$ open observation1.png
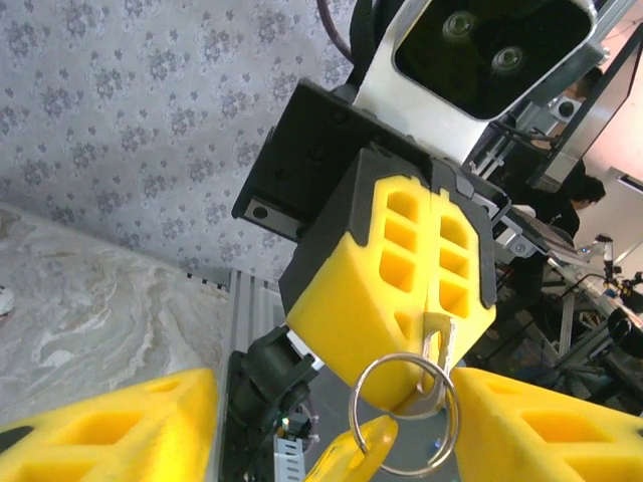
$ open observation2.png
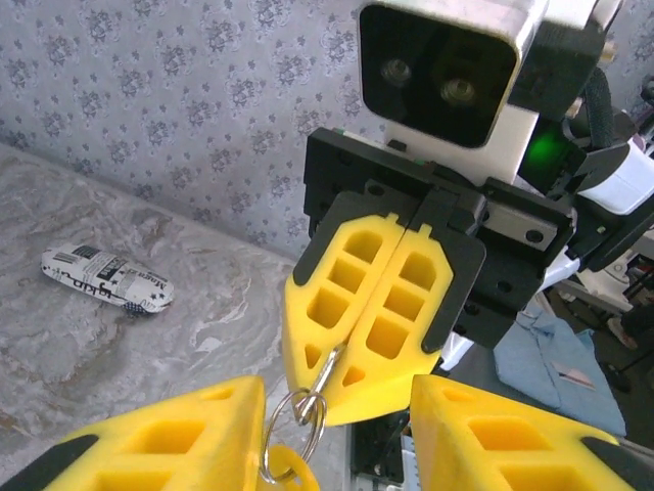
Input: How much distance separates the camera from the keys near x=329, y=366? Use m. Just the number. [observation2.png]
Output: 0.111
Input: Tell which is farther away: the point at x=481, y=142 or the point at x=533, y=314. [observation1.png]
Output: point at x=533, y=314
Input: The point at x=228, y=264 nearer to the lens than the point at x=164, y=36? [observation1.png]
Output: No.
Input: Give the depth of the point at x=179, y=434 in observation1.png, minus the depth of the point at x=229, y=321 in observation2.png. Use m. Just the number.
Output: -0.503
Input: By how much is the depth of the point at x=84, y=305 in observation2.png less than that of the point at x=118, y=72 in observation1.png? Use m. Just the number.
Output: 0.091
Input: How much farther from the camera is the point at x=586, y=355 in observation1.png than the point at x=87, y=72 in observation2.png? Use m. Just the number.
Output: 2.076
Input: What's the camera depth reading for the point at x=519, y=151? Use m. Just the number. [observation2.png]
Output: 0.137
